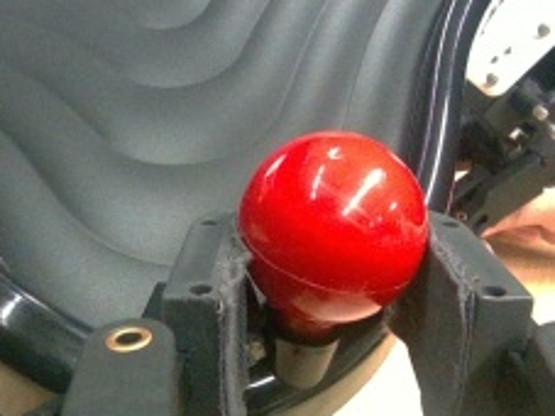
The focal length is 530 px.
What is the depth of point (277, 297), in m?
0.09
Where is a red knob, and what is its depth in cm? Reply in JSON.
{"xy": [336, 231], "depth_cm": 8.4}
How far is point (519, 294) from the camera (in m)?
0.07
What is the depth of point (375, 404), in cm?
23.9
